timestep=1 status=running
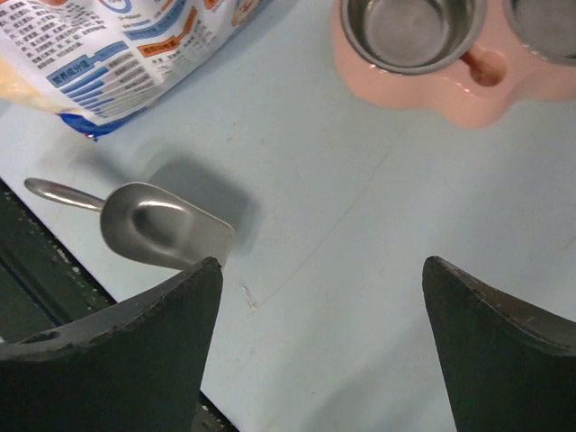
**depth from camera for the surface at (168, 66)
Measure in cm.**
36.4

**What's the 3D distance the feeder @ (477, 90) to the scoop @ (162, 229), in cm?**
35.0

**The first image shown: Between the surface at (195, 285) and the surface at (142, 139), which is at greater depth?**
surface at (142, 139)

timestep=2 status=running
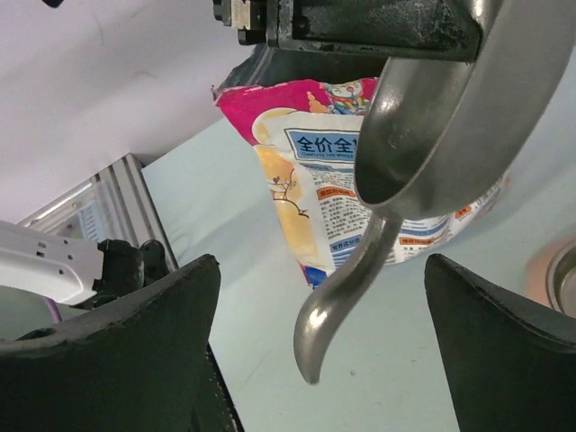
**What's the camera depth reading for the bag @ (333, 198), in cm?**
38.8

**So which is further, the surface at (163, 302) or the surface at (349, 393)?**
surface at (349, 393)

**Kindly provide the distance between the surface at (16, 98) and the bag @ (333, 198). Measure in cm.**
51.8

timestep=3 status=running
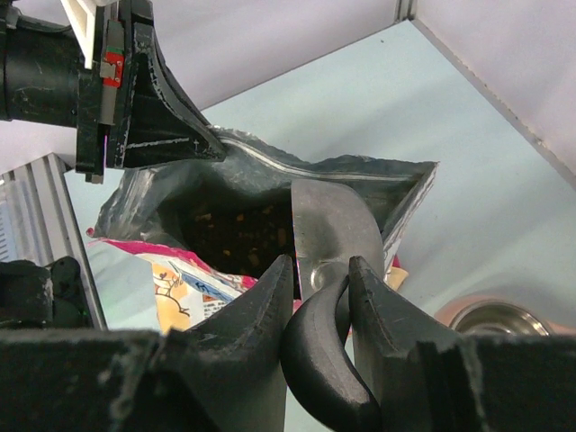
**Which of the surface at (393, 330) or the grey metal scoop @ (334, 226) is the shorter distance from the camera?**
surface at (393, 330)

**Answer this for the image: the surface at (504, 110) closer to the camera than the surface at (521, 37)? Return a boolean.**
false

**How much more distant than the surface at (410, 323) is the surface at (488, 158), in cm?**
51.6

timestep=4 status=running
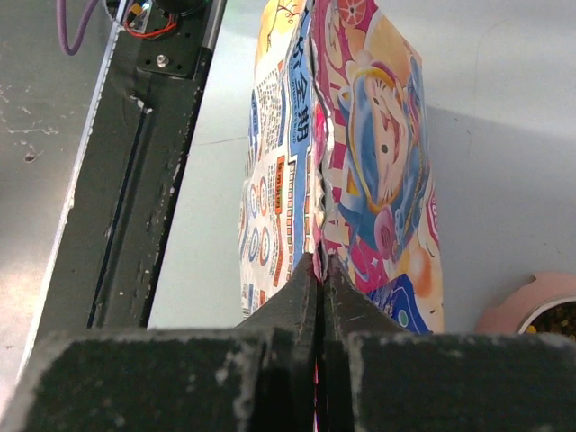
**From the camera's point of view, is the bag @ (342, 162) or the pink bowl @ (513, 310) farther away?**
pink bowl

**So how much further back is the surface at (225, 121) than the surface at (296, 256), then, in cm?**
27.7

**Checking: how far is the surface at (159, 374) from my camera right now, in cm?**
3.3

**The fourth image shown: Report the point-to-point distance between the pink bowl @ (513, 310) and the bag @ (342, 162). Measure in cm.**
27.4

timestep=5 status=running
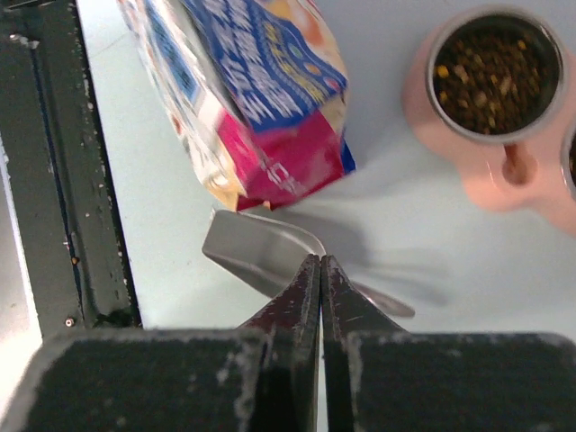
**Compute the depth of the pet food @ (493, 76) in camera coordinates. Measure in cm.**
36.3

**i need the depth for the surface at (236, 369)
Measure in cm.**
3.3

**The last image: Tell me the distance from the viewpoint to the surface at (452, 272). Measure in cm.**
41.0

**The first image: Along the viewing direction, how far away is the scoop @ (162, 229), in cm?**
43.7

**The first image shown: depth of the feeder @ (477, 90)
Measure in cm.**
34.1

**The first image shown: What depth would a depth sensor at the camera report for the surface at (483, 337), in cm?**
8.8

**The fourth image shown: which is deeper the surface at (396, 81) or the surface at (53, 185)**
surface at (53, 185)

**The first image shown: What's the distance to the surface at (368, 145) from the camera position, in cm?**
40.8

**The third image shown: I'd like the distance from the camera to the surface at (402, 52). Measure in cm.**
71.7

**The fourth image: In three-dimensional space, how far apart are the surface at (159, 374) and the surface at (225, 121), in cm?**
44.6

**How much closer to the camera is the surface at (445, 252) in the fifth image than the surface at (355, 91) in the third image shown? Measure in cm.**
27.9

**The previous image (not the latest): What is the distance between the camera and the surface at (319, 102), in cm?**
17.8

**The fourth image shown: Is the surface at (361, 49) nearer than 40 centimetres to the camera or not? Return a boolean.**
true

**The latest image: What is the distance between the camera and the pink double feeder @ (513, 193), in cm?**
35.3

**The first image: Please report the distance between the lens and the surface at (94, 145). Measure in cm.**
46.2

